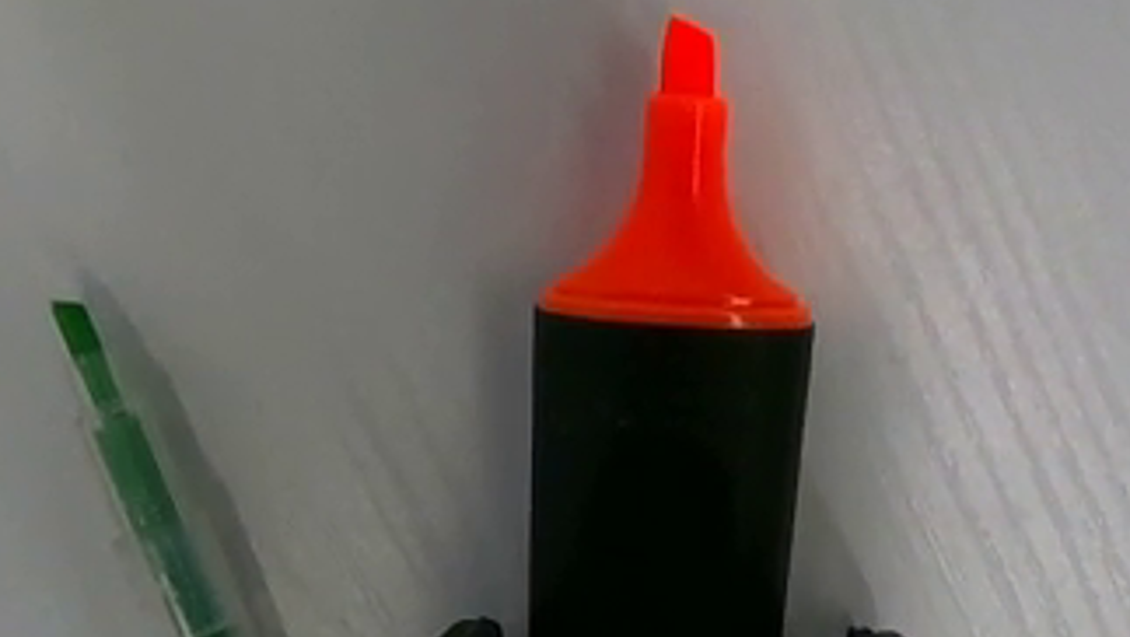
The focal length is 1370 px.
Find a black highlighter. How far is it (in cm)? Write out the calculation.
Location: (669, 589)
Opposite edges: (534, 499), (792, 504)
Apparent size = sqrt((792 - 534)^2 + (504 - 499)^2) = 258 px
Actual size ≈ 2.6 cm
Depth = focal length * actual size / apparent size = 1370 * 2.6 / 258 = 13.8 cm
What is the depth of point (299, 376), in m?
0.144
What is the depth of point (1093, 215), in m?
0.141
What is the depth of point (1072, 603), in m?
0.150
